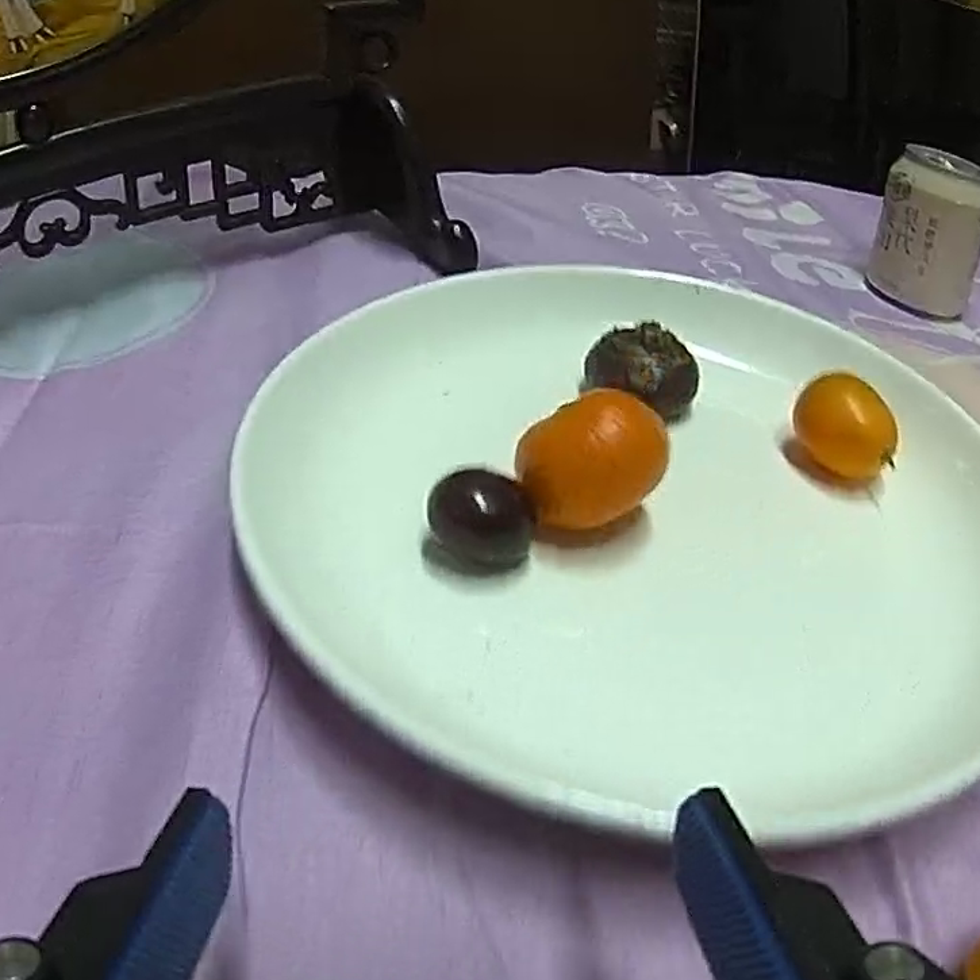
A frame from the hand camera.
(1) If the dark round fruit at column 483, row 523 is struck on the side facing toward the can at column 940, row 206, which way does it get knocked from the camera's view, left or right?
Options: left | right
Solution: left
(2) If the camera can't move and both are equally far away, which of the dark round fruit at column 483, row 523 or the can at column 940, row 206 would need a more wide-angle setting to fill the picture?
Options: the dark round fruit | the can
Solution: the can
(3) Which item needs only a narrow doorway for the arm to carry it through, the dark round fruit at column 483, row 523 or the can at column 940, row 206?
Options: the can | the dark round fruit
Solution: the dark round fruit
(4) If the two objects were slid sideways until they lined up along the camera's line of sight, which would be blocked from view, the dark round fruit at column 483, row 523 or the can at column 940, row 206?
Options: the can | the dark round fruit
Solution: the can
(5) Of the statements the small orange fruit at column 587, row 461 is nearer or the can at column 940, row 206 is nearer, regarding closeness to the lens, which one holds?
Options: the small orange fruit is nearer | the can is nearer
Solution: the small orange fruit is nearer
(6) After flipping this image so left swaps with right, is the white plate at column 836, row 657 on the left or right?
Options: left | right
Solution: left
